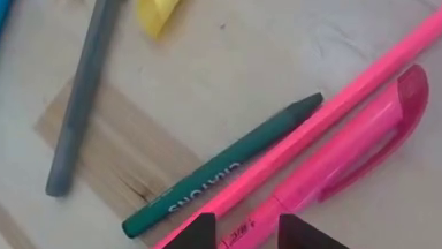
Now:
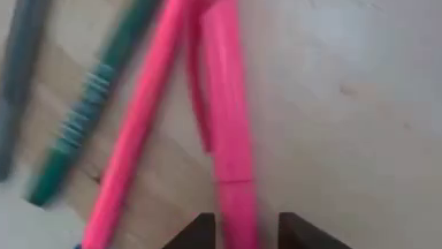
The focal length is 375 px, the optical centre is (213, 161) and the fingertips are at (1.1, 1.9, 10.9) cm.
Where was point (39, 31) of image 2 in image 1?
[98, 74]
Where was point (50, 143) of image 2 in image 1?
[106, 167]
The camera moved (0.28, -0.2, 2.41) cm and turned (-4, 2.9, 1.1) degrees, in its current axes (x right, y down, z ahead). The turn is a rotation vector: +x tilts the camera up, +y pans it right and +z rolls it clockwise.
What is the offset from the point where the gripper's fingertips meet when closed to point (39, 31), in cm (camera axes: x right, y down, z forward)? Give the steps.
Same point in image 1: (98, 74)
Lens distortion: small
With the camera's turn undone = (98, 74) rotated by (4, -2.9, -1.1) degrees = (72, 47)
Parallax in x = 72 - 39 = 33 px
Pixels from centre = 72 - 213 = -141 px
Depth = (focal length · move right - pixels from centre · move ahead) / parallax = (375 · 0.28 - (-141) · 2.41) / 33 = (105 - (-339.81)) / 33 = 444.81 / 33 = 13.5 cm
Right of the camera = (x - centre x) · depth / focal length = (39 - 213) · 13.5 / 375 = -6.3 cm
Down from the camera = (y - centre y) · depth / focal length = (31 - 161) · 13.5 / 375 = -4.7 cm
From the fingertips = (right, down, depth) - fingertips = (-6.3, -4.7, 13.5) - (1.1, 1.9, 10.9) = (-7.4, -6.6, 2.6) cm
Between the fingers? no
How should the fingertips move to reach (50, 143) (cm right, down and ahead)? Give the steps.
Same point in image 1: (106, 167)
Lens distortion: small
With the camera's turn undone = (106, 167) rotated by (4, -2.9, -1.1) degrees = (85, 143)
Parallax in x = 85 - 50 = 35 px
Pixels from centre = 85 - 213 = -128 px
Depth = (focal length · move right - pixels from centre · move ahead) / parallax = (375 · 0.28 - (-128) · 2.41) / 35 = (105 - (-308.48)) / 35 = 413.48 / 35 = 11.8 cm
Right of the camera = (x - centre x) · depth / focal length = (50 - 213) · 11.8 / 375 = -5.1 cm
Down from the camera = (y - centre y) · depth / focal length = (143 - 161) · 11.8 / 375 = -0.6 cm
From the fingertips = (right, down, depth) - fingertips = (-5.1, -0.6, 11.8) - (1.1, 1.9, 10.9) = (-6.2, -2.5, 0.9) cm
Between the fingers? no
